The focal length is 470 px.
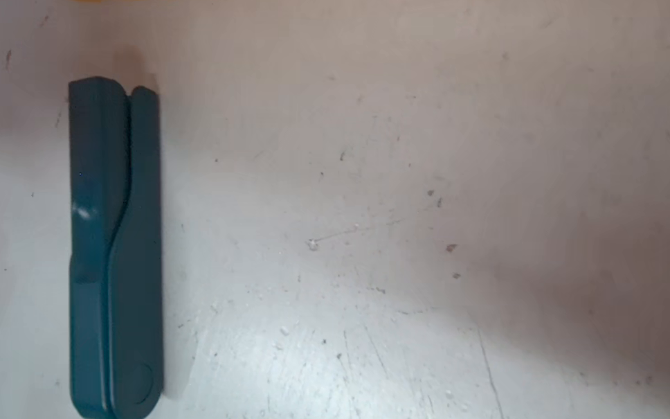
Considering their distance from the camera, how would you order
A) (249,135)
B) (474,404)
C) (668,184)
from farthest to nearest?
1. (249,135)
2. (474,404)
3. (668,184)

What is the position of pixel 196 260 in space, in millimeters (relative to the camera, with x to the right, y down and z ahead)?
(-66, 23, 220)

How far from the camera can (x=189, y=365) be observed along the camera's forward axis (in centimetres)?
22.0

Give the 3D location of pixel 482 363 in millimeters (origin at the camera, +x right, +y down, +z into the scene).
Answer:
(54, 52, 171)

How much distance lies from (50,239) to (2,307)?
0.179 feet

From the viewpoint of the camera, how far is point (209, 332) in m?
0.216

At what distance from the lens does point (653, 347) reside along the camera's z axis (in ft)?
0.495

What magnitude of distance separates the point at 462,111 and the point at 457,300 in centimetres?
6.6

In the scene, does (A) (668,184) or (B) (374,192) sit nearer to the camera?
(A) (668,184)

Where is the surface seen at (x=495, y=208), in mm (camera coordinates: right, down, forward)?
(58, 0, 170)

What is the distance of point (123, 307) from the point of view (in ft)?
0.672

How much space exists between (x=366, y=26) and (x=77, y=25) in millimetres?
167

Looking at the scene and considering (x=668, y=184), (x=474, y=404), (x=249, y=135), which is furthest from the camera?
(x=249, y=135)

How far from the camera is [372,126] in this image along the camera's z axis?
0.617 ft

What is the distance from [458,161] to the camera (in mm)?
175

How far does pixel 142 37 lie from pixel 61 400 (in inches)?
7.31

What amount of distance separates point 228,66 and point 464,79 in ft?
0.350

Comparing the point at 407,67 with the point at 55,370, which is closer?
the point at 407,67

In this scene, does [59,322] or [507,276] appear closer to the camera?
[507,276]

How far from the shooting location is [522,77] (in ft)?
0.549

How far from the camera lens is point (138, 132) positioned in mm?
216

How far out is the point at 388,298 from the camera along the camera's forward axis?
0.604 feet

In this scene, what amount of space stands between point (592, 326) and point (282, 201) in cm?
12.5
